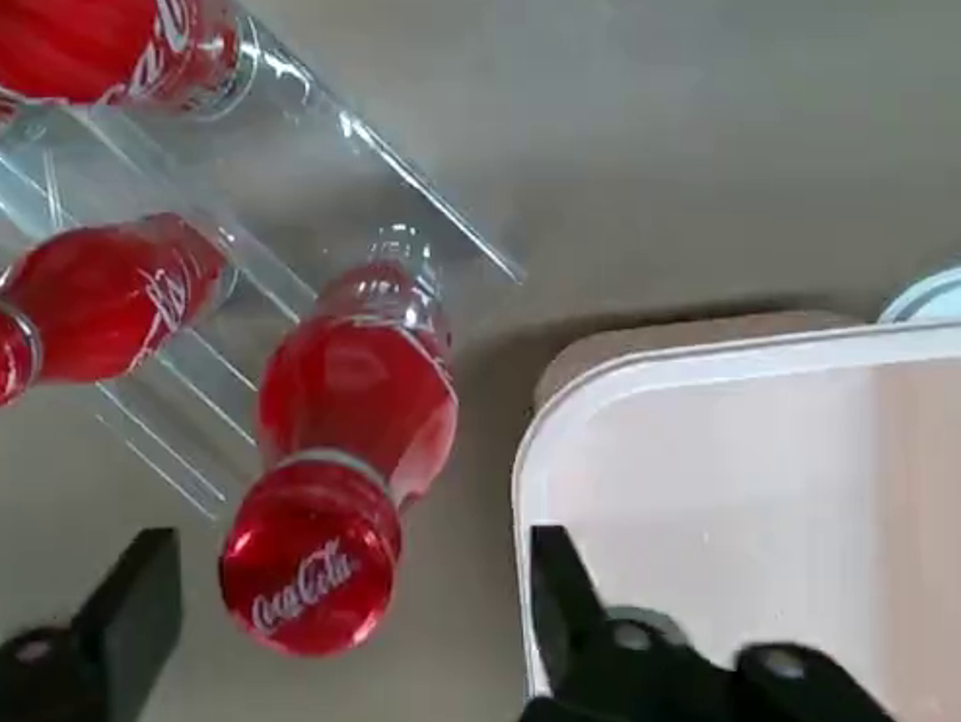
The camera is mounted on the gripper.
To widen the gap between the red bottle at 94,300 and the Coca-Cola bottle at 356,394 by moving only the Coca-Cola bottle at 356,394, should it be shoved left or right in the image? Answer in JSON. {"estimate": "right"}
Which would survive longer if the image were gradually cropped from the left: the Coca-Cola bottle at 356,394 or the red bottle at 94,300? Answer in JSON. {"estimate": "the Coca-Cola bottle"}
